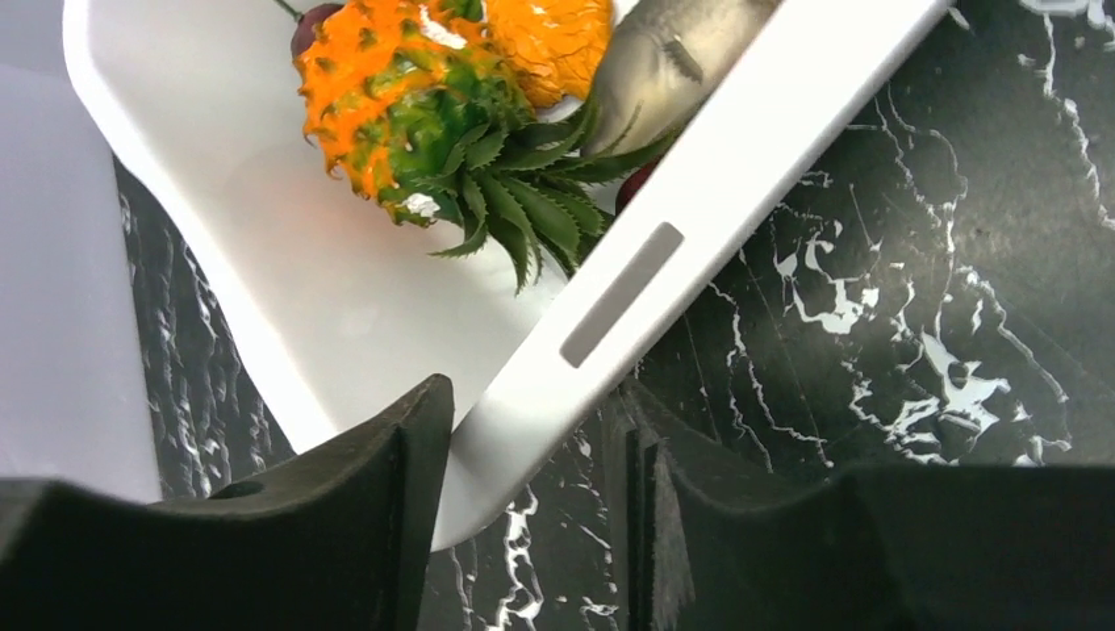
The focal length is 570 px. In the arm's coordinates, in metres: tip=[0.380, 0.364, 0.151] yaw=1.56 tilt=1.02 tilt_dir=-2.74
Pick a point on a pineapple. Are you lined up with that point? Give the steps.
Pineapple: pixel (393, 105)
Going straight down, the gripper lands at: (526, 387)
Gap right in the image ≈ -0.088 m
Gap up in the image ≈ 0.105 m
Image right, in the arm's axes = (cos(yaw), sin(yaw)) = (cos(1.56), sin(1.56)) = (0.011, 1.000)
Image up, in the arm's axes = (-sin(yaw), cos(yaw)) = (-1.000, 0.011)
Move = gap right × image right + gap up × image up = -0.088 × (0.011, 1.000) + 0.105 × (-1.000, 0.011) = (-0.106, -0.087) m
New position = tip + move = (0.380, 0.364) + (-0.106, -0.087) = (0.274, 0.277) m
Distance to move = √((-0.106)² + (-0.087)²) = 0.137 m
Lined up (within 0.02 m)? 0.137 ≥ 0.02, so no
